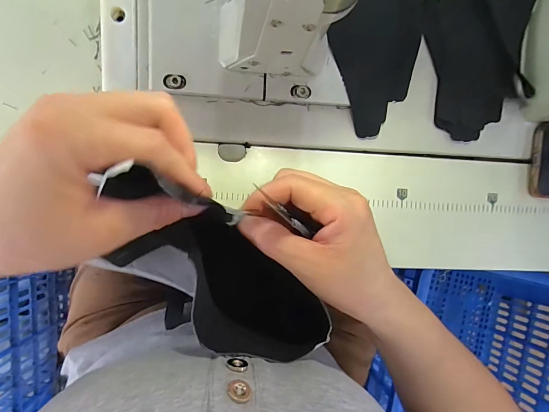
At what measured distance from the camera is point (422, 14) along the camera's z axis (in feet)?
1.031

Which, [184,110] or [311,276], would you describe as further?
[184,110]

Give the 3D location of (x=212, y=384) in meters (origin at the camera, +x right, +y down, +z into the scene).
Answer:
(-0.033, 0.094, 0.170)

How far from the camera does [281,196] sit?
8.34 inches

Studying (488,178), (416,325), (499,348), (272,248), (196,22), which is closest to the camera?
(272,248)

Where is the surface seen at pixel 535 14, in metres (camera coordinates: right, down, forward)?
(0.250, -0.183, 0.328)

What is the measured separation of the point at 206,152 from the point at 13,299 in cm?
49.4

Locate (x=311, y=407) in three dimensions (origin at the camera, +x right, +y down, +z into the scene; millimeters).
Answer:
(20, 111, 178)

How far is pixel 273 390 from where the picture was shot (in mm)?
181

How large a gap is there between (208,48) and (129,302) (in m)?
0.308

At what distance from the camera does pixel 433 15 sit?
31.6 cm

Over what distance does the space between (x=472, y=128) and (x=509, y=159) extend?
60 mm

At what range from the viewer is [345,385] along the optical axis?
0.669 feet

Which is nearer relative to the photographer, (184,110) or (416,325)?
(416,325)

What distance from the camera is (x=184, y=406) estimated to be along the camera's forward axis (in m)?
0.158

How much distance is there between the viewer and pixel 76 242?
15.5 cm

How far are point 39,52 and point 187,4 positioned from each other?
13.9 centimetres

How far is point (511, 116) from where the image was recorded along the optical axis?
13.36 inches

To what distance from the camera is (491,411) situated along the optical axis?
255 mm

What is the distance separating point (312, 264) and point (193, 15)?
9.37 inches

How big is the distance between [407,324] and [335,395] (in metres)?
0.073

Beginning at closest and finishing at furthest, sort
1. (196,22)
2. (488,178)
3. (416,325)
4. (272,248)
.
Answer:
(272,248)
(416,325)
(196,22)
(488,178)

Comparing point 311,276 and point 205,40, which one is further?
point 205,40
